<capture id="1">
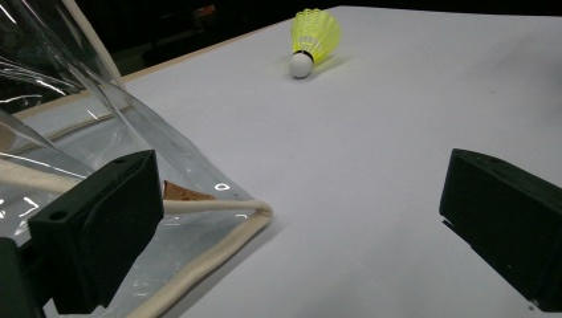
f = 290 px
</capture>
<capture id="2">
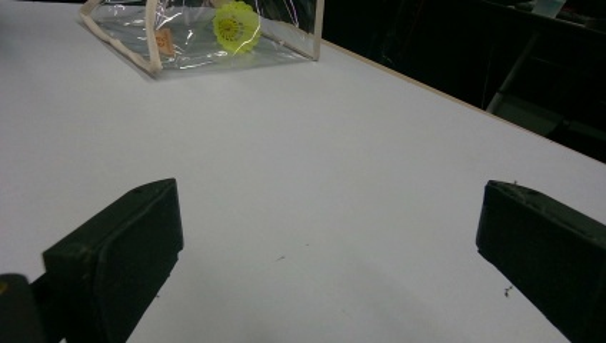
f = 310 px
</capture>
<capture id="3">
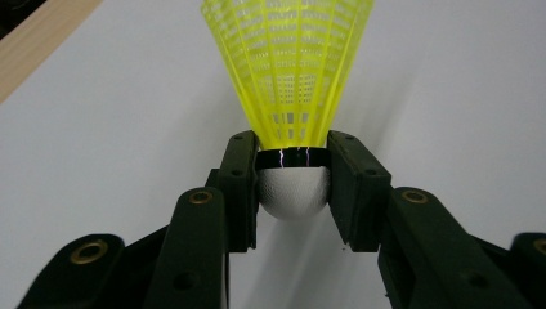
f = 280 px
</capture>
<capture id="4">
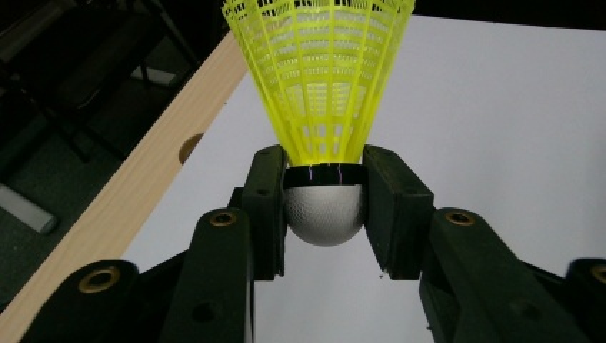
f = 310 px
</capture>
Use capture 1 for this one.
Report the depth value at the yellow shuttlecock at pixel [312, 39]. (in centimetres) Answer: 33.5cm
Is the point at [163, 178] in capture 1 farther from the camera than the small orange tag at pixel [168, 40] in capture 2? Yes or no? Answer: no
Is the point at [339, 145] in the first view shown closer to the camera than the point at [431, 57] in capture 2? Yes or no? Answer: yes
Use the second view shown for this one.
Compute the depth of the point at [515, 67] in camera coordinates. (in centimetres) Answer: 142.2cm
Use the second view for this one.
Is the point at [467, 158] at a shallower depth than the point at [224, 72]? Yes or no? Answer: yes
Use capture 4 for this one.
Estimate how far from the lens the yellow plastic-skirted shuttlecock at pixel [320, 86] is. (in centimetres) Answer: 7.9cm
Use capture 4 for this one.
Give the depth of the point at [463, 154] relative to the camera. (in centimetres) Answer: 27.2cm
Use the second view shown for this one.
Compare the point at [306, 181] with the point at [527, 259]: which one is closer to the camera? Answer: the point at [527, 259]
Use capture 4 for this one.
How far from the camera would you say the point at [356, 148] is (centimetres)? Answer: 8.5cm
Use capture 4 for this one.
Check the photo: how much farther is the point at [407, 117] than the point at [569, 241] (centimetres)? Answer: 8.0cm
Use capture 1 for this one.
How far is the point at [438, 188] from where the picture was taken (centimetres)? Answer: 17.8cm
